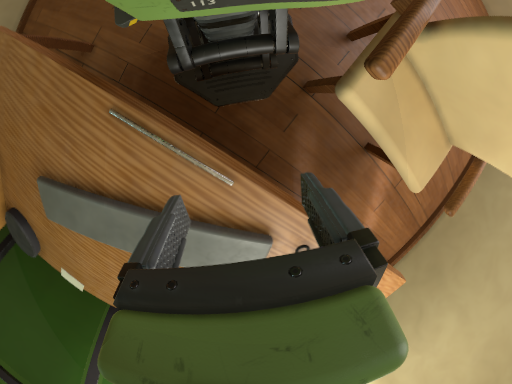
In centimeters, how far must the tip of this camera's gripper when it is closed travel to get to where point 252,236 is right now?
25.5

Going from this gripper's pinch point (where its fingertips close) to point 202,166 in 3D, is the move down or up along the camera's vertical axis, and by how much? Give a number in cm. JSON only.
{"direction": "up", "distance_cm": 5.0}

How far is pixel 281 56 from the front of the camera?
25.44 inches

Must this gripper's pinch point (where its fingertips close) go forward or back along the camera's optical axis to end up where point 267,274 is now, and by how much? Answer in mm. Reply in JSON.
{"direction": "back", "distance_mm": 94}

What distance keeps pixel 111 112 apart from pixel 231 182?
0.871 ft

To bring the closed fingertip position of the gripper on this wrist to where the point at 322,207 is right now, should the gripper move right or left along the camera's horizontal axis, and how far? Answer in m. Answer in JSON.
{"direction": "right", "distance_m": 0.048}

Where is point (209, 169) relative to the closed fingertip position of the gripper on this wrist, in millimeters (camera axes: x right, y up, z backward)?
(-70, 45, -178)

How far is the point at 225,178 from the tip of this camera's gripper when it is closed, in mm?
196

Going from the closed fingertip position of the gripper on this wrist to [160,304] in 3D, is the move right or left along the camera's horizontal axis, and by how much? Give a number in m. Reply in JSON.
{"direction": "left", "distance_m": 0.021}

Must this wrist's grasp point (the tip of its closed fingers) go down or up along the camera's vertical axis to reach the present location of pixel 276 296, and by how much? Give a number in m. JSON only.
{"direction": "down", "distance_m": 0.025}

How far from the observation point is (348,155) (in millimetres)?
1130

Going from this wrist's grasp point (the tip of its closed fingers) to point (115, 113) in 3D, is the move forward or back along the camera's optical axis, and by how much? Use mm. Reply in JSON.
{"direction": "forward", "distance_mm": 111}

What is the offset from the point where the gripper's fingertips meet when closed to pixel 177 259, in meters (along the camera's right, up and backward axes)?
(-0.040, -0.039, 0.038)

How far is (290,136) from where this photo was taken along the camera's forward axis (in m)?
1.06

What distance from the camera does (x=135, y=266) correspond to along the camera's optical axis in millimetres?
79

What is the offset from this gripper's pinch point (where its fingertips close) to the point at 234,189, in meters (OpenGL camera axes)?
(-0.029, 0.010, -0.209)

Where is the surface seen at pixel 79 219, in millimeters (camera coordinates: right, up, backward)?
(-441, -69, -338)

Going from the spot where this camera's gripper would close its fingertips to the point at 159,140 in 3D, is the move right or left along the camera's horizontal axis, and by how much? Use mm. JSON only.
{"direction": "left", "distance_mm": 155}
